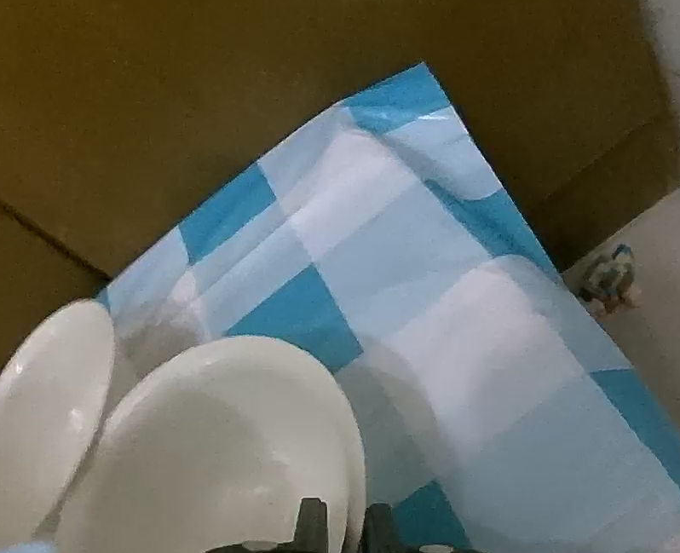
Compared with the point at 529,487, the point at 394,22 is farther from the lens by sixteen centimetres.
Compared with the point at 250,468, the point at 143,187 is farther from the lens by fourteen centimetres.
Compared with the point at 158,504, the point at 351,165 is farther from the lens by eleven centimetres.
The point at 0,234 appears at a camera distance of thirty-one centimetres.
